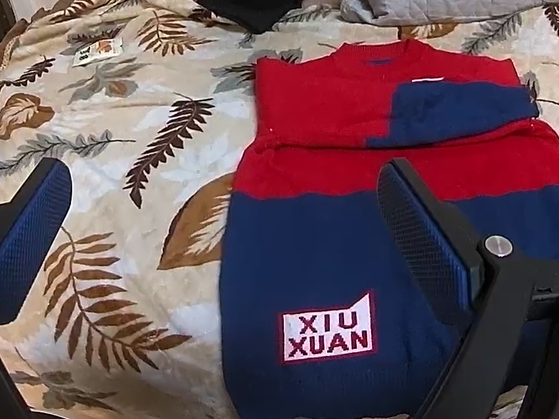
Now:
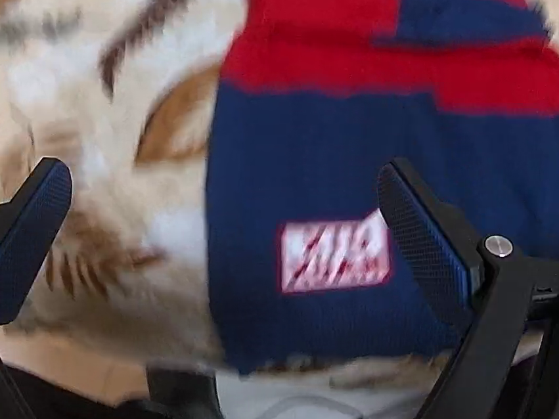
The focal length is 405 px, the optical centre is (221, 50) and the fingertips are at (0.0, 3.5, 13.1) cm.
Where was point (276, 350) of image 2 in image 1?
[281, 414]
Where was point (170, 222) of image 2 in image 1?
[190, 311]
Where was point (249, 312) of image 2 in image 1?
[256, 381]
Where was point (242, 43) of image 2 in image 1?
[252, 155]
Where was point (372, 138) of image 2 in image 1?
[364, 231]
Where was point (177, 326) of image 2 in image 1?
[198, 395]
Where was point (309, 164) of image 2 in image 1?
[308, 258]
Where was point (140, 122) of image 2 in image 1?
[165, 230]
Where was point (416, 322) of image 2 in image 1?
[403, 382]
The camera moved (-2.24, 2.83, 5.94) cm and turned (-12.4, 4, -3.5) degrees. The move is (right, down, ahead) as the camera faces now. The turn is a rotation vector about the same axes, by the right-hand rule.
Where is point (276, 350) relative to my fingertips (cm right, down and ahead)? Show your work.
Match in image 1: (281, 414)
Lens distortion: too large to triangulate
Depth by eye: about 21.3 cm
Right of the camera: about 3.6 cm
Down from the camera: about 19.9 cm
From the fingertips = (right, down, depth) - fingertips = (3.6, 19.9, 21.3) - (0.0, 3.5, 13.1) = (3.6, 16.4, 8.2) cm
Between the fingers? no
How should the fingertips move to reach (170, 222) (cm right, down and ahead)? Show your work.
Match in image 1: (190, 311)
Lens distortion: too large to triangulate
Depth by eye: about 26.4 cm
Right of the camera: about -3.6 cm
Down from the camera: about 12.1 cm
From the fingertips = (right, down, depth) - fingertips = (-3.6, 12.1, 26.4) - (0.0, 3.5, 13.1) = (-3.6, 8.6, 13.3) cm
Between the fingers? no
